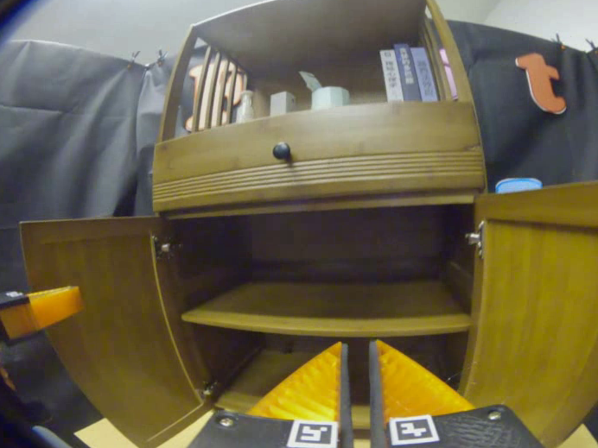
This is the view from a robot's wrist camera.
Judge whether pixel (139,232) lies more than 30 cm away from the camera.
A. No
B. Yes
B
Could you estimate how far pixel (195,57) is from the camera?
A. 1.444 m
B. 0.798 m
B
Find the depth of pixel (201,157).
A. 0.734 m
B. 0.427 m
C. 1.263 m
B
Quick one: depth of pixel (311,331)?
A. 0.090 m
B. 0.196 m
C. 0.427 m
C
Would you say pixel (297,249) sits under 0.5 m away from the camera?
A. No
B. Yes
A
